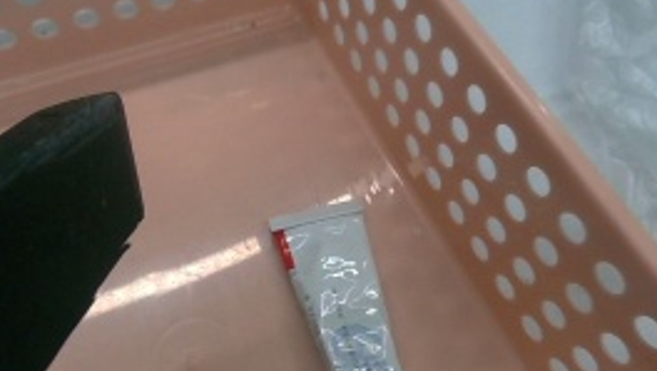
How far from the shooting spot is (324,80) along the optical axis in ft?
0.769

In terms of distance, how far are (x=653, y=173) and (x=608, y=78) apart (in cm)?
4.8

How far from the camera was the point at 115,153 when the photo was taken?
8.1 cm

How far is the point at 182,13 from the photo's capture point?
231 millimetres

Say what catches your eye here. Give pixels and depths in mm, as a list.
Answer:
- basket wall (474, 170): 168 mm
- tube (349, 324): 177 mm

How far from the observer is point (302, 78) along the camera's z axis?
23.5 cm

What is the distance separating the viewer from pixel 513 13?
26.6 centimetres

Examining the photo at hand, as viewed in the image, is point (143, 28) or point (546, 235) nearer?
point (546, 235)

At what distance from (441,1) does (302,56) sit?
9.8 centimetres

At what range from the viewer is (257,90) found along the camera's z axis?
0.755 feet

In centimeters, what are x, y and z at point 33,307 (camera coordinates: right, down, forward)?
(-3.4, 1.4, 6.7)

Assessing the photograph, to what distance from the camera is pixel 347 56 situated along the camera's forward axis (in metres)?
0.221

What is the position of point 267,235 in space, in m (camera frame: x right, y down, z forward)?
(-0.022, 0.018, 0.202)

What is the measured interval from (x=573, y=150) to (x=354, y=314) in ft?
0.288

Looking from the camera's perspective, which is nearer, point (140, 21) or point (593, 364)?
point (593, 364)

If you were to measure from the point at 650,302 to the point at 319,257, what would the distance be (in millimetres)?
103

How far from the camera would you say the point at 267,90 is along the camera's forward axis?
230 mm

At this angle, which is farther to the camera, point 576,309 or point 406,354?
point 406,354
